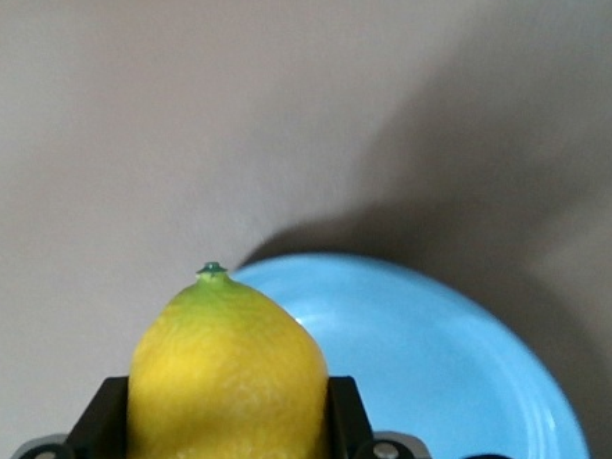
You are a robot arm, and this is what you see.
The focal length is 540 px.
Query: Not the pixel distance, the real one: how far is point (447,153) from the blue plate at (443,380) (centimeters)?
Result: ~10.0 centimetres
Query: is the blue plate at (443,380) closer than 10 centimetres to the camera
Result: no
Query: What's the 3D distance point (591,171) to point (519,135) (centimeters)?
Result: ~2.9 centimetres
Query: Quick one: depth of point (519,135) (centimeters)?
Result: ~21.3 centimetres
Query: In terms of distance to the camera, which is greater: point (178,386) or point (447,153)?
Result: point (447,153)
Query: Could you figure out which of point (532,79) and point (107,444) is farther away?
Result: point (532,79)
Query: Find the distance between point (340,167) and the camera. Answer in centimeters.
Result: ~24.4 centimetres
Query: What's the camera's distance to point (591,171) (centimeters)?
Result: ~20.9 centimetres
